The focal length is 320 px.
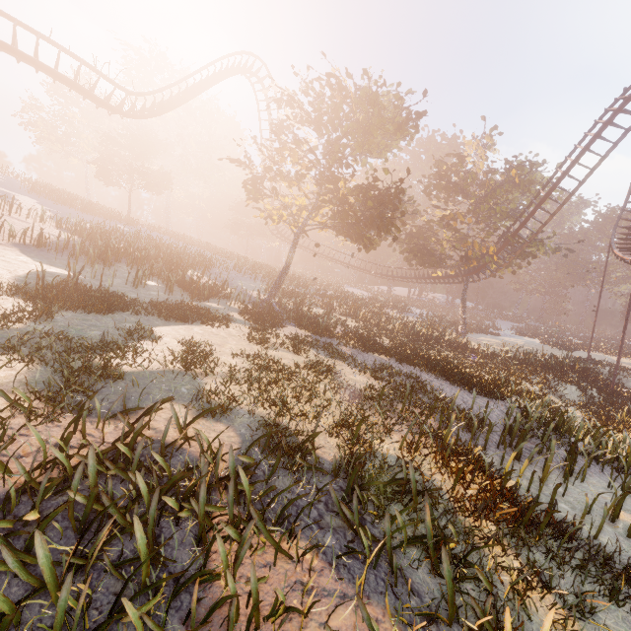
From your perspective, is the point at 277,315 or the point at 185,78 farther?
the point at 185,78

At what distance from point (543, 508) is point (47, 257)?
19924 mm

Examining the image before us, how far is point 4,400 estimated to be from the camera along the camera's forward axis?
5.43 metres

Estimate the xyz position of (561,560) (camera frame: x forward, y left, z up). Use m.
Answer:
(5.11, -3.99, -3.97)

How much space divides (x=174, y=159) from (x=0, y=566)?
59733 mm

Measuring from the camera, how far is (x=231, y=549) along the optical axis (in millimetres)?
3703

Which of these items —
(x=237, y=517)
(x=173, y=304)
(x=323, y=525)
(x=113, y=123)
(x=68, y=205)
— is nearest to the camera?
(x=237, y=517)

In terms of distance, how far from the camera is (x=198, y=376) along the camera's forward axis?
852cm

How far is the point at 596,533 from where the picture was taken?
19.1ft

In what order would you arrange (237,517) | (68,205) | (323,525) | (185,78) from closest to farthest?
(237,517)
(323,525)
(185,78)
(68,205)

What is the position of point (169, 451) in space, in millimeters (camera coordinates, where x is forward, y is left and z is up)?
(5340, 2478, -2294)

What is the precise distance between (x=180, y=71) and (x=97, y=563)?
221 feet

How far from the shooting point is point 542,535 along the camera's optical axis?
541 cm

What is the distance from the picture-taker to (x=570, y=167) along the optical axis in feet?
75.4

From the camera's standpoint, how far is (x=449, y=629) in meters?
3.57

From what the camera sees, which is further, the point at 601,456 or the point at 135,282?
the point at 135,282

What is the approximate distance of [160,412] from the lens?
251 inches

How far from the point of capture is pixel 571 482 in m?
7.80

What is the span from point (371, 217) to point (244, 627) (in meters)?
17.8

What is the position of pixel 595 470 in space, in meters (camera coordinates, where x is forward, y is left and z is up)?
(8.81, -7.81, -4.34)

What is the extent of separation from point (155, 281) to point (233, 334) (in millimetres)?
7221

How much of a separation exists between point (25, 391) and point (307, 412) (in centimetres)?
558

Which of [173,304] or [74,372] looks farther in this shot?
[173,304]
